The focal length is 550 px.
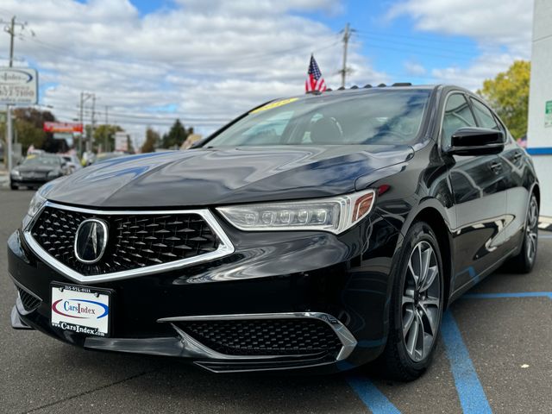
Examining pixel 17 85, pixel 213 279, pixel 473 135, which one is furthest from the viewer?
pixel 17 85

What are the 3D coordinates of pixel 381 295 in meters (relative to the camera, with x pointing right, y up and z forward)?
(0.43, -0.36, 2.20)

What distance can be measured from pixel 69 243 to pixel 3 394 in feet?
2.57

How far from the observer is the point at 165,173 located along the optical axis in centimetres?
252

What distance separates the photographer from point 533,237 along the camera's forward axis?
5.02 metres

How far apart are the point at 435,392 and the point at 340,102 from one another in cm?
201

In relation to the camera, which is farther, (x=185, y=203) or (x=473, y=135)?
(x=473, y=135)

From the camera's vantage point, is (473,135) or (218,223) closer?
(218,223)

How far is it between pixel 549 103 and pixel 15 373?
30.2ft

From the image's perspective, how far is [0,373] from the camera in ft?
8.86

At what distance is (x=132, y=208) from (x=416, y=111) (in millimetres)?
1850

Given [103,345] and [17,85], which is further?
[17,85]

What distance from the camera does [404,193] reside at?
242cm

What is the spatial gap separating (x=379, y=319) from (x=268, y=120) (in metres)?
2.02

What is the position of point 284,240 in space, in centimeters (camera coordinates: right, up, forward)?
(3, -13, 208)

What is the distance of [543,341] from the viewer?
3176mm

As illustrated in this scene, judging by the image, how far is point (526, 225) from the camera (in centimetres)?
471

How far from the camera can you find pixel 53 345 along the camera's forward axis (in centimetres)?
311

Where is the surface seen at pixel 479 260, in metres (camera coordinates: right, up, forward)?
(1.28, -0.34, 3.45)

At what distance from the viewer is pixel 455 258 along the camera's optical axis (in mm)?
2969

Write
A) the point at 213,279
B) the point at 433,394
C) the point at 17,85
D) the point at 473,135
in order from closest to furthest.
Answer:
the point at 213,279, the point at 433,394, the point at 473,135, the point at 17,85

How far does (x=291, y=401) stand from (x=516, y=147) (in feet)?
10.2

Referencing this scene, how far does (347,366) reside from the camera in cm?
218
